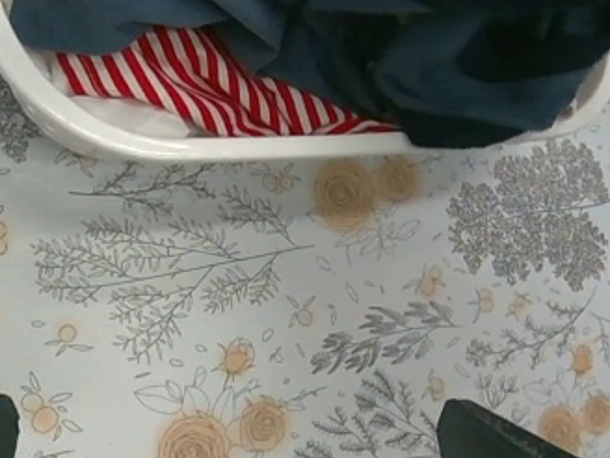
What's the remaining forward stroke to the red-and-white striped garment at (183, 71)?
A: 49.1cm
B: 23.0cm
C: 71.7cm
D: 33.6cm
B
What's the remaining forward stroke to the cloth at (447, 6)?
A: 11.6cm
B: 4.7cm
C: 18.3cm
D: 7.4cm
C
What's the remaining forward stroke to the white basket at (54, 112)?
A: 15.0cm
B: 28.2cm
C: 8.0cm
A
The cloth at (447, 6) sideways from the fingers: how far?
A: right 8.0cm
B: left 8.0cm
A
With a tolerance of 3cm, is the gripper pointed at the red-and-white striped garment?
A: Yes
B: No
B
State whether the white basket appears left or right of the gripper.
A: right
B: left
B
